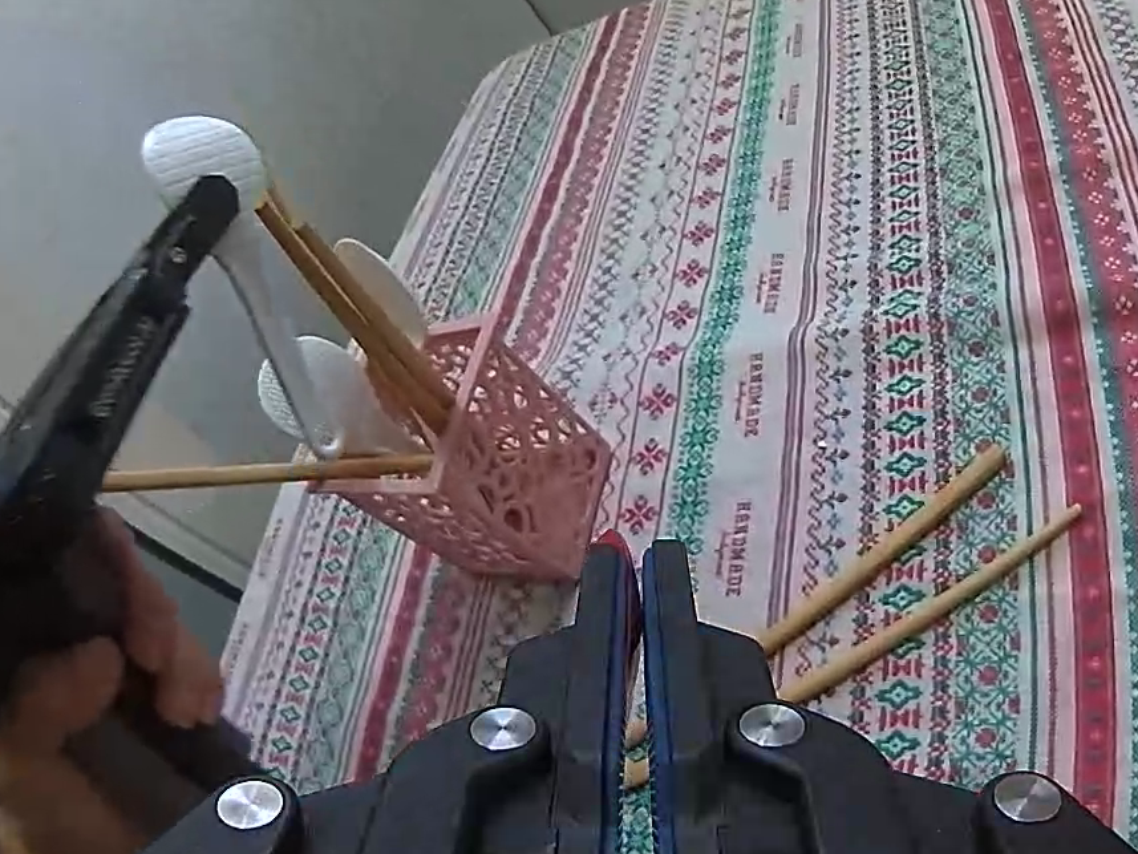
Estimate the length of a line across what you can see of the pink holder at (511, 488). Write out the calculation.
True size ≈ 9.1 cm
Opposite edges: (433, 551), (551, 386)
Apparent size = √((551 − 433)² + (551 − 386)²) = 203 px
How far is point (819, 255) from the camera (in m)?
0.396
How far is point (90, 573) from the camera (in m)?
0.160
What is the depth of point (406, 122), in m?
0.917
